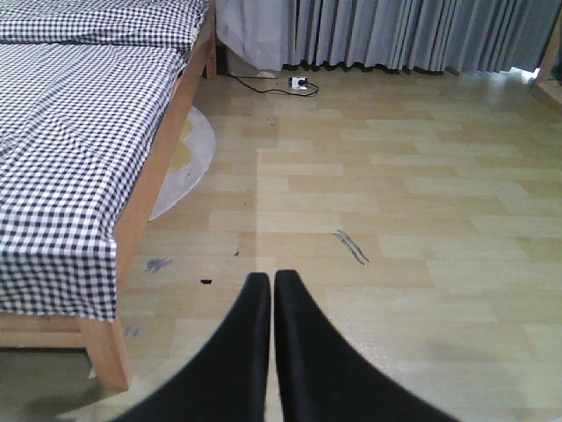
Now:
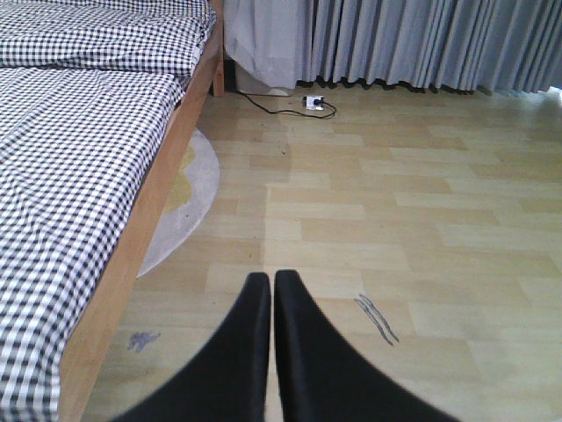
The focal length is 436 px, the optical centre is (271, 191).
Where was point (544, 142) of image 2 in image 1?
[503, 113]
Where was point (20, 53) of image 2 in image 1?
[44, 30]
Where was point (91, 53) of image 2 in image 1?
[105, 30]
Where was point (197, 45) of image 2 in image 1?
[194, 25]
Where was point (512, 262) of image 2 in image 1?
[466, 205]
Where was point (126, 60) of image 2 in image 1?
[135, 36]
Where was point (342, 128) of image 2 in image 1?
[323, 104]
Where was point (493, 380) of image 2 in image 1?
[444, 287]
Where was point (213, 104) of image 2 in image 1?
[207, 85]
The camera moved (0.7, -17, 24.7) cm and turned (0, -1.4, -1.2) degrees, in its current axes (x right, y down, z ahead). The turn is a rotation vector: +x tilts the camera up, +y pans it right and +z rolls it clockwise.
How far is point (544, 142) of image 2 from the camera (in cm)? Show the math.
In image 1: (503, 113)
Lens distortion: small
Corrected for the turn = (503, 113) rotated by (0, 1.4, 1.2) degrees = (518, 117)
Disparity in x = 518 - 544 = -26 px
Pixels from centre = 518 - 271 = 247 px
Depth = (focal length * move right - pixels from centre * move ahead) / disparity = (436 * 0.7 - 247 * 24.7) / (-26) = (305.2 - 6100.9) / (-26) = -5795.7 / (-26) = 222.9 cm
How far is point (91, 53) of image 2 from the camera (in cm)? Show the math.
In image 1: (105, 30)
Lens distortion: small
Corrected for the turn = (105, 30) rotated by (0, 1.4, 1.2) degrees = (120, 28)
Disparity in x = 120 - 91 = 29 px
Pixels from centre = 120 - 271 = -151 px
Depth = (focal length * move right - pixels from centre * move ahead) / disparity = (436 * 0.7 - (-151) * 24.7) / 29 = (305.2 - (-3729.7)) / 29 = 4034.9 / 29 = 139.1 cm
